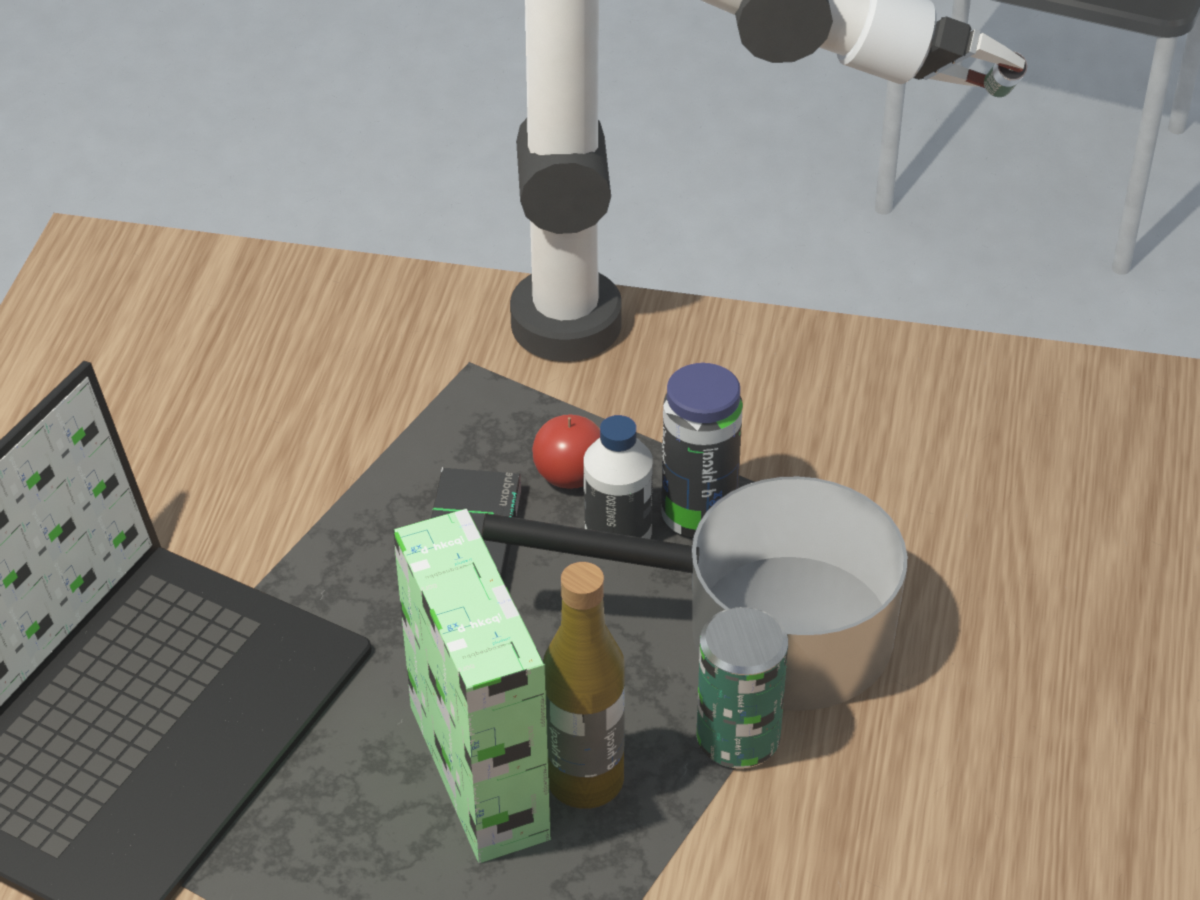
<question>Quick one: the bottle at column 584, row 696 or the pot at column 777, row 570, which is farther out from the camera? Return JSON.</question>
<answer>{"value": "pot"}</answer>
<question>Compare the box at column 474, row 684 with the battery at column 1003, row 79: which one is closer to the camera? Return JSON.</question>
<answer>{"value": "box"}</answer>
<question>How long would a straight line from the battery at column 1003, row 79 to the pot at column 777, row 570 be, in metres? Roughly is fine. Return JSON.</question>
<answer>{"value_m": 0.5}</answer>
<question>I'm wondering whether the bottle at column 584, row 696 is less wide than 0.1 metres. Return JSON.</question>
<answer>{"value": true}</answer>
